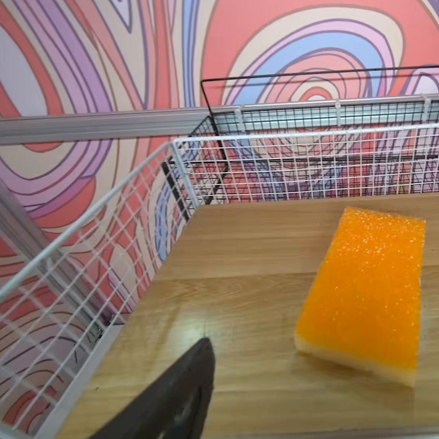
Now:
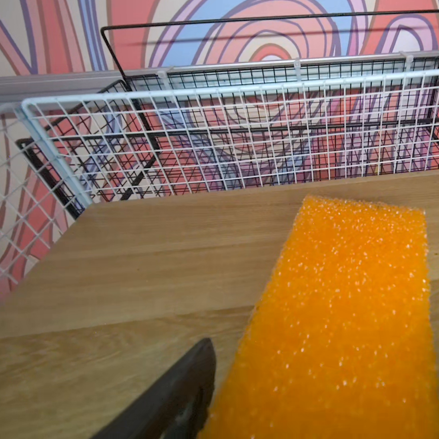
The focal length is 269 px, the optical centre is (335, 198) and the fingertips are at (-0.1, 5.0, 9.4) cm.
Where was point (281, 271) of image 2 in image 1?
[332, 250]
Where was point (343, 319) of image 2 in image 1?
[369, 278]
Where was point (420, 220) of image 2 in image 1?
[421, 226]
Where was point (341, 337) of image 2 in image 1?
[368, 285]
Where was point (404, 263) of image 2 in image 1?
[407, 250]
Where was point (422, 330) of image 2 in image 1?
[414, 286]
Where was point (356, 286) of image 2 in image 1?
[377, 261]
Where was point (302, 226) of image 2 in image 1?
[344, 225]
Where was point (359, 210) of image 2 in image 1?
[381, 218]
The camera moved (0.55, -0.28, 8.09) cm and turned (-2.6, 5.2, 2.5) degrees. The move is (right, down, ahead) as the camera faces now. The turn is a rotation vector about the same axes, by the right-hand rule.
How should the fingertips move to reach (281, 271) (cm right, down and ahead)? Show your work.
Same point in image 1: (332, 250)
Lens distortion: small
Without the rotation = (332, 250) rotated by (2.6, -5.2, -2.5) degrees = (310, 238)
Shift in y = 238 − 271 = -33 px
Pixels from centre = 238 − 198 = 40 px
Depth = (focal length × move down − pixels from centre × move ahead) / shift = (269 × (-0.28) − 40 × 8.09) / (-33) = (-75.32 − 323.6) / (-33) = -398.92 / (-33) = 12.1 cm
Right of the camera ≈ -2.4 cm
Down from the camera ≈ 3.0 cm
Offset = (right, down, depth) − fingertips = (-2.4, 3.0, 12.1) − (-0.1, 5.0, 9.4) = (-2.3, -2.0, 2.7) cm
Between the fingers? no
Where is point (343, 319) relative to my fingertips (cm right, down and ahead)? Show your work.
Same point in image 1: (369, 278)
Lens distortion: small
Without the rotation = (369, 278) rotated by (2.6, -5.2, -2.5) degrees = (347, 263)
Shift in y = 263 − 319 = -56 px
Pixels from centre = 263 − 198 = 65 px
Depth = (focal length × move down − pixels from centre × move ahead) / shift = (269 × (-0.28) − 65 × 8.09) / (-56) = (-75.32 − 525.85) / (-56) = -601.17 / (-56) = 10.7 cm
Right of the camera ≈ 0.3 cm
Down from the camera ≈ 4.5 cm
Offset = (right, down, depth) − fingertips = (0.3, 4.5, 10.7) − (-0.1, 5.0, 9.4) = (0.4, -0.5, 1.3) cm
Between the fingers? maybe
